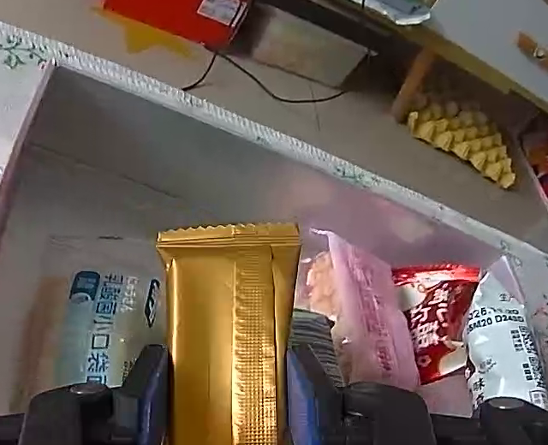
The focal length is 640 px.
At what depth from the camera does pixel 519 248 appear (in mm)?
446

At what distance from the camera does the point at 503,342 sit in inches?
8.55

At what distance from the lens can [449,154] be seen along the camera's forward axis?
1261mm

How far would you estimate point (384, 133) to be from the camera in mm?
1181

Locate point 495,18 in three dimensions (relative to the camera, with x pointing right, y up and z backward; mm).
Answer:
(396, 357, -1042)

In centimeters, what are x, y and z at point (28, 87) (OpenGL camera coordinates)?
(-11.5, 6.4, -28.2)

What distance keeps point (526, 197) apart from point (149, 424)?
137.6cm

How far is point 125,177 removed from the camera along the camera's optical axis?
0.272m

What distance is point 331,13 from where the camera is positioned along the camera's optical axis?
1.039 meters

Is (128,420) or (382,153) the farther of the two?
(382,153)

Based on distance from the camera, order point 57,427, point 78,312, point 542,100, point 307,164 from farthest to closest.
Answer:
point 542,100 → point 307,164 → point 78,312 → point 57,427

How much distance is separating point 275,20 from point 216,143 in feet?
2.784

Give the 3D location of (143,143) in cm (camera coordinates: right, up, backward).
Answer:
(-5.4, 3.3, -26.1)

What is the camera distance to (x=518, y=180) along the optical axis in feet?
4.560

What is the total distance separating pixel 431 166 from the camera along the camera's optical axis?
119.5cm

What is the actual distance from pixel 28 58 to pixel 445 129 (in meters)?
1.086

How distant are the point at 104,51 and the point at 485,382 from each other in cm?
82.9

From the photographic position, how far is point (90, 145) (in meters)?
0.258

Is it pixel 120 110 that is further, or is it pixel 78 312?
pixel 120 110

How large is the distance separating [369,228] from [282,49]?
0.842 meters

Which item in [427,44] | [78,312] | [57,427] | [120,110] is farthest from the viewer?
[427,44]

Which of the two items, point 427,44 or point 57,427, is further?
point 427,44

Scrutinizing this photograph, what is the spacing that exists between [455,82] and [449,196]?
0.386 meters
